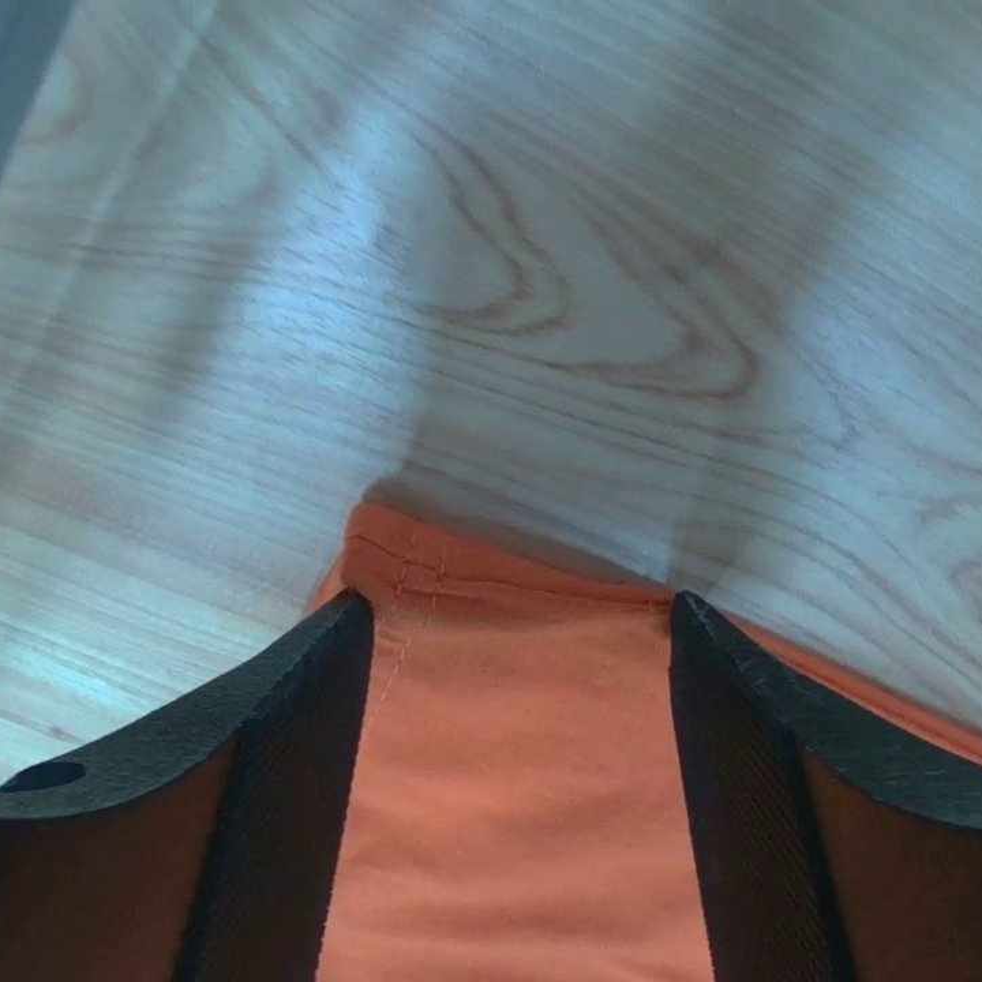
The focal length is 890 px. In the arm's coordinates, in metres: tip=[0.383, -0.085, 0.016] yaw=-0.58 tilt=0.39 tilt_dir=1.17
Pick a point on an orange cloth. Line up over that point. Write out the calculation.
Orange cloth: pixel (512, 799)
Where the gripper would land: (521, 596)
Error right in the image ≈ -0.002 m
Error up in the image ≈ -0.052 m
Image right, in the arm's axes = (cos(yaw), sin(yaw)) = (cos(-0.58), sin(-0.58)) = (0.836, -0.548)
Image up, in the arm's axes = (-sin(yaw), cos(yaw)) = (0.548, 0.836)
Move = error right * image right + error up * image up = -0.002 * (0.836, -0.548) + (-0.052) * (0.548, 0.836) = (-0.030, -0.042) m
Target = tip + move = (0.383, -0.085) + (-0.030, -0.042) = (0.353, -0.127) m
Length of the move = sqrt((-0.030)^2 + (-0.042)^2) = 0.052 m
Lined up before the move (within 0.02 m)? 0.052 >= 0.02, so no
